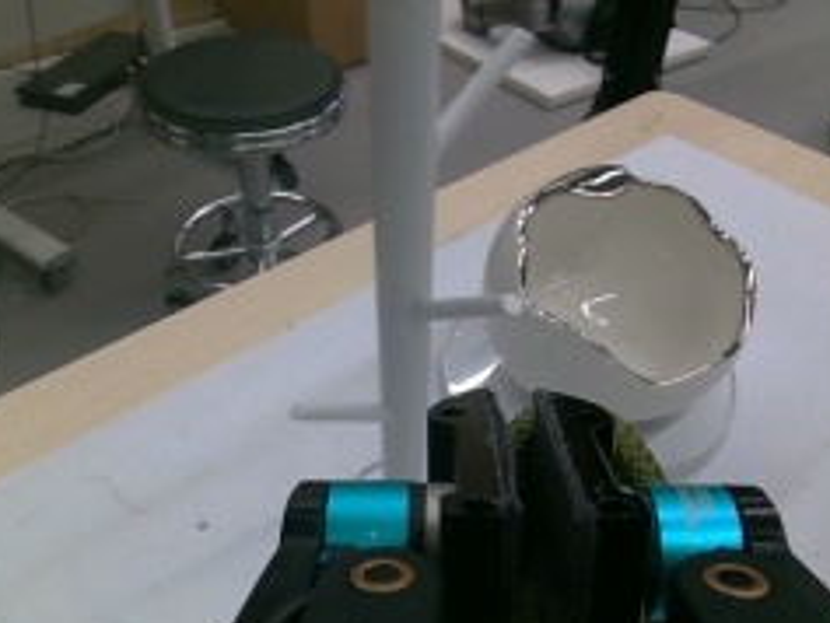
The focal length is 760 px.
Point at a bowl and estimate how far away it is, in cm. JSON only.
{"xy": [628, 274], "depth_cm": 42.2}
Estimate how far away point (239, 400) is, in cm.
42.5
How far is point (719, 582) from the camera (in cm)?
6.8
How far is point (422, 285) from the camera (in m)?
0.26
